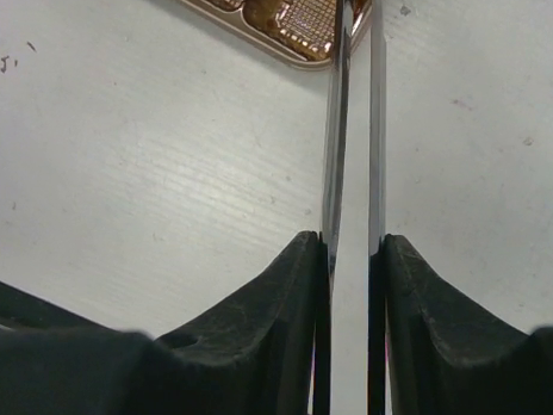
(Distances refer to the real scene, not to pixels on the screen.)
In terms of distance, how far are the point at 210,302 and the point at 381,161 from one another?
12.1 centimetres

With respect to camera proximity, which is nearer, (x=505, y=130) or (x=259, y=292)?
(x=259, y=292)

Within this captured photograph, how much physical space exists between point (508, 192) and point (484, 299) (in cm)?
6.2

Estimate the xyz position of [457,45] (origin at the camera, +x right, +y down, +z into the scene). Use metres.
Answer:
(0.092, -0.082, 0.249)

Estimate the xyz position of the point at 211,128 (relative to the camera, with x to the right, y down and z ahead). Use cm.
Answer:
(-3.2, -4.1, 27.2)

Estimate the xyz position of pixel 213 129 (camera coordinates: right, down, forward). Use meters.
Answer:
(-0.031, -0.040, 0.272)

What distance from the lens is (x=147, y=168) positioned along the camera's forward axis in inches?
11.05

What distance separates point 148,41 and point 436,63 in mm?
145

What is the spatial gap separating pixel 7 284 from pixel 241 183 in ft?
0.452

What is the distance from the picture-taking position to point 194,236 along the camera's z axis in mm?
286

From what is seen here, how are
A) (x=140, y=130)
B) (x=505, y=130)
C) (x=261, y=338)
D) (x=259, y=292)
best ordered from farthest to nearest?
(x=140, y=130)
(x=505, y=130)
(x=259, y=292)
(x=261, y=338)

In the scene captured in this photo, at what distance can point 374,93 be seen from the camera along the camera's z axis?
0.836 ft

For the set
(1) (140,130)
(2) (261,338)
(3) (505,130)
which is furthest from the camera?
(1) (140,130)

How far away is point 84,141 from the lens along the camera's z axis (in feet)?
0.921

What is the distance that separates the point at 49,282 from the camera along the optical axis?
30.1 centimetres

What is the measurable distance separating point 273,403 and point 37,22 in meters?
0.260

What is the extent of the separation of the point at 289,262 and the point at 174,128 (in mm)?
175

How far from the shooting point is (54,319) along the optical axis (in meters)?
0.305

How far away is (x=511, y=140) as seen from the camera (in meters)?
0.256

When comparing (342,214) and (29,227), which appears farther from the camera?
(29,227)

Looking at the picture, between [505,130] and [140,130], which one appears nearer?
[505,130]

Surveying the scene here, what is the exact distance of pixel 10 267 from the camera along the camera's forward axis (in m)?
0.301

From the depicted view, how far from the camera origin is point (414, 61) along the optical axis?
0.830ft
